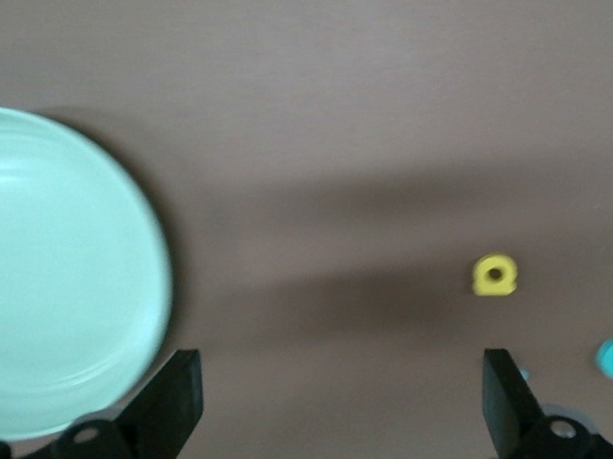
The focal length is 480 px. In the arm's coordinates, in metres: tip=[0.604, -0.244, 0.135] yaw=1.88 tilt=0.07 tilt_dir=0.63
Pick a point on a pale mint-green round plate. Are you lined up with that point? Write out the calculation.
Pale mint-green round plate: at (75, 281)
Going straight down, the gripper lands at: (352, 242)
Offset right in the image: about -0.173 m
Offset up in the image: about -0.019 m
Image right, in the arm's axes = (cos(yaw), sin(yaw)) = (cos(1.88), sin(1.88)) = (-0.304, 0.953)
Image up, in the arm's axes = (-sin(yaw), cos(yaw)) = (-0.953, -0.304)
Move = offset right * image right + offset up * image up = -0.173 * (-0.304, 0.953) + (-0.019) * (-0.953, -0.304) = (0.071, -0.159) m
New position = tip + move = (0.604, -0.244) + (0.071, -0.159) = (0.675, -0.403) m
Length of the move = sqrt(0.071^2 + (-0.159)^2) = 0.174 m
Lined up (within 0.02 m)? 0.174 >= 0.02, so no
